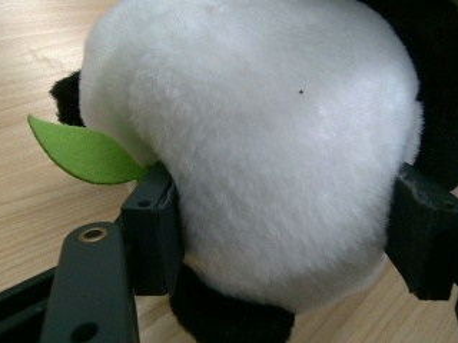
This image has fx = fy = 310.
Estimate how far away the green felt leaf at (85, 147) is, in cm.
12.3
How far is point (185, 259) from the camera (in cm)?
8.9
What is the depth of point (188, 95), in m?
0.090
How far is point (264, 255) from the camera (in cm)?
8.9
